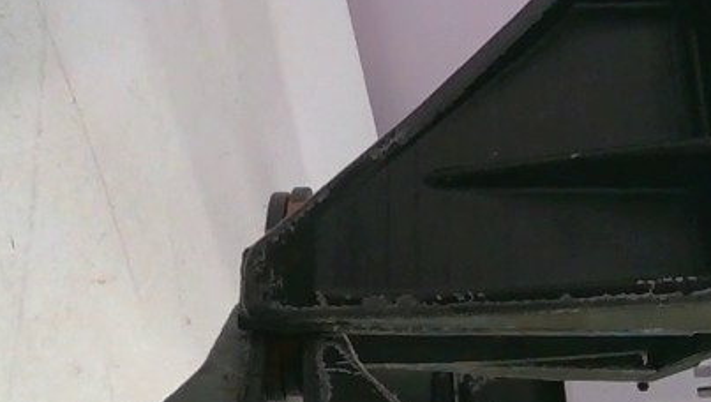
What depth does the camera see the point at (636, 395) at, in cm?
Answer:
The camera sees the point at (636, 395) at a depth of 40.5 cm.
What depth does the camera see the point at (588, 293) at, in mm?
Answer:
From the lens, the point at (588, 293) is about 112 mm away.
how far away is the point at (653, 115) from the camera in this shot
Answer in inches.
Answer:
The point at (653, 115) appears at a camera distance of 5.0 in.
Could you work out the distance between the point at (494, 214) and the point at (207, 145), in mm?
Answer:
The straight-line distance between the point at (494, 214) and the point at (207, 145) is 274 mm.
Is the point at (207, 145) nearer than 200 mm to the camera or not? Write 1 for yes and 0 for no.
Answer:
0
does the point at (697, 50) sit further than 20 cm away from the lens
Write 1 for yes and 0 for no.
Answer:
0
